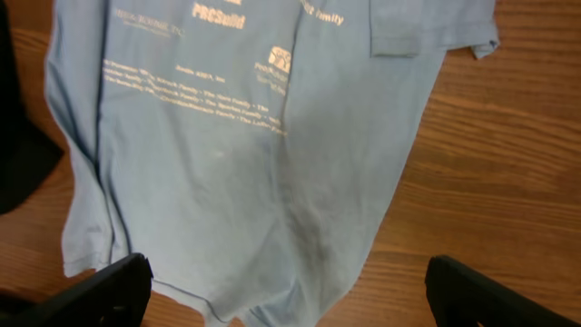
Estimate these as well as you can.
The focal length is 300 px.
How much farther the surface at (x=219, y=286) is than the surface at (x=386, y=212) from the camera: 51 millimetres.
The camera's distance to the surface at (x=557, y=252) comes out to 298 millimetres.
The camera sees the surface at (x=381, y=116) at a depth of 295 millimetres.
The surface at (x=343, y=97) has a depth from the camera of 297 millimetres.
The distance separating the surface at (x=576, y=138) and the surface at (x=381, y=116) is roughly 179 millimetres.
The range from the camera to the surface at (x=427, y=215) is 309 millimetres.
